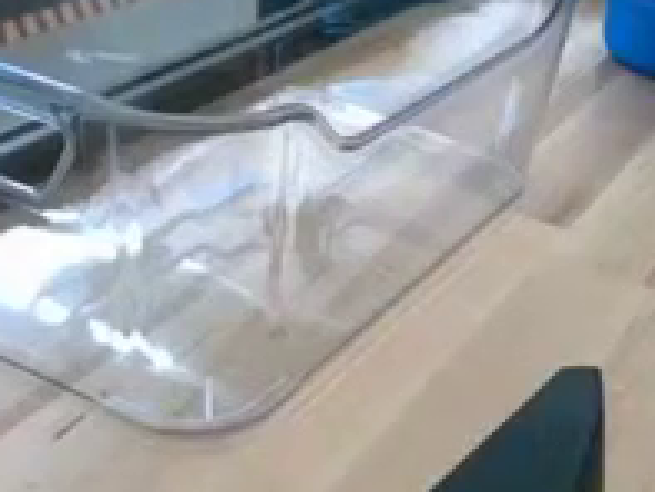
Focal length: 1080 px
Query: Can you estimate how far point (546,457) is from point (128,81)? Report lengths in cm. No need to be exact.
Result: Estimated: 45 centimetres.
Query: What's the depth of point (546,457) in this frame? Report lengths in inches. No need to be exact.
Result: Roughly 3 inches from the viewpoint.
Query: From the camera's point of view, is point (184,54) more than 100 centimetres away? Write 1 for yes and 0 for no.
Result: 0
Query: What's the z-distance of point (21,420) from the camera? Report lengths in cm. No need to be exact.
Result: About 34 centimetres.
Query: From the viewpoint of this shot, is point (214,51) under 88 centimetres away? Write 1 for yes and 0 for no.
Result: 1
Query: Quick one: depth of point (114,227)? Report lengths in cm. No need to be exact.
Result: Maybe 33 centimetres.
